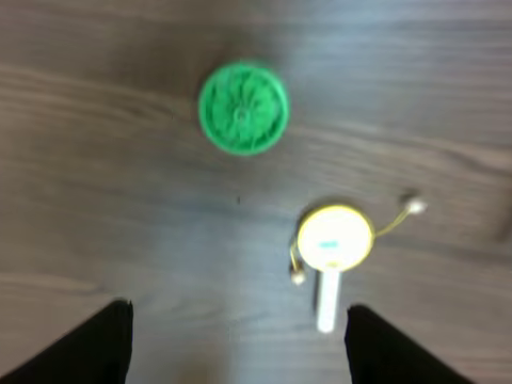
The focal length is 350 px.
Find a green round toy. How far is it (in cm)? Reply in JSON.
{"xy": [243, 95], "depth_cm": 18.8}
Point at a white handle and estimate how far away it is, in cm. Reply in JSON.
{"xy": [329, 282], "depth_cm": 25.1}
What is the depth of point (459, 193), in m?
0.23
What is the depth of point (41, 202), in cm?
25.1
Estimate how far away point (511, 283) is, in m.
0.26
